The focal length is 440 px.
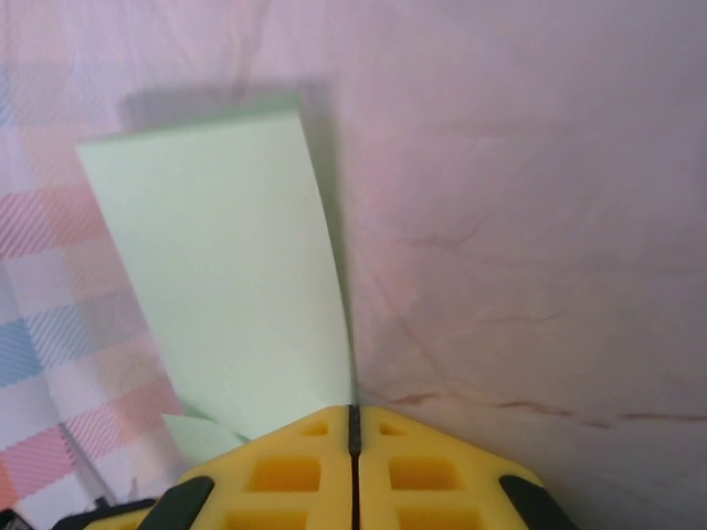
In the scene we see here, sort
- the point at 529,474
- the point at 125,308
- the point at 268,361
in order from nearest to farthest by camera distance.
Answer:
the point at 529,474
the point at 268,361
the point at 125,308

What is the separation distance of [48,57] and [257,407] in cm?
17.2

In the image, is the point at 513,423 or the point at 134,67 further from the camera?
the point at 134,67

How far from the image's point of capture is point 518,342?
0.063 m

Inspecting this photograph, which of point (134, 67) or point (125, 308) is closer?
point (134, 67)

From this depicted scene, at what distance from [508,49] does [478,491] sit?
0.188 ft

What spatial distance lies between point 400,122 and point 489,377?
0.138 ft

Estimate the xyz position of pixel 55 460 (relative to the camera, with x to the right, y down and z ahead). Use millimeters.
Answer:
(-444, 295, 652)

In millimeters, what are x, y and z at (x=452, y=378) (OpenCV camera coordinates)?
(18, 19, 74)

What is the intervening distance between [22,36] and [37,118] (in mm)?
41

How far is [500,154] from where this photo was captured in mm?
57

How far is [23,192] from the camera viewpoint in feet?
1.017

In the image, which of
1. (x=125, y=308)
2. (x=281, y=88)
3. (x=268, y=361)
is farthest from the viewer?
(x=125, y=308)

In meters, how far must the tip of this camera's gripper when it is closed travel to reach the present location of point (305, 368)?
0.018

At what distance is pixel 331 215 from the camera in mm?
84

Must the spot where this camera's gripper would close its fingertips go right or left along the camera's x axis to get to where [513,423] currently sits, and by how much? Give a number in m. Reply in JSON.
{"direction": "right", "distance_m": 0.024}

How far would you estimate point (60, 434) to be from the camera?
0.652 m

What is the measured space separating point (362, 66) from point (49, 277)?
0.358m

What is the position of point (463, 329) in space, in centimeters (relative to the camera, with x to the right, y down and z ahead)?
(1.8, 1.0, 6.9)

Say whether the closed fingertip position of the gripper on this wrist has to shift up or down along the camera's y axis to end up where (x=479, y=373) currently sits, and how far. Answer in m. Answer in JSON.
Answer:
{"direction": "up", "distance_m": 0.018}

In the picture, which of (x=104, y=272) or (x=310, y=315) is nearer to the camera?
(x=310, y=315)

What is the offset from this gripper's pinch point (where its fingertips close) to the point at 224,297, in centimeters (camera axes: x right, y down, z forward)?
(-3.4, -2.7, 2.1)

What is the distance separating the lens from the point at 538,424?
64mm

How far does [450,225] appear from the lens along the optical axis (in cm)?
6.6

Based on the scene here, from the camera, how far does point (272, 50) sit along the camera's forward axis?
82mm

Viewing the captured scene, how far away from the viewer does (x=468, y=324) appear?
0.224 ft
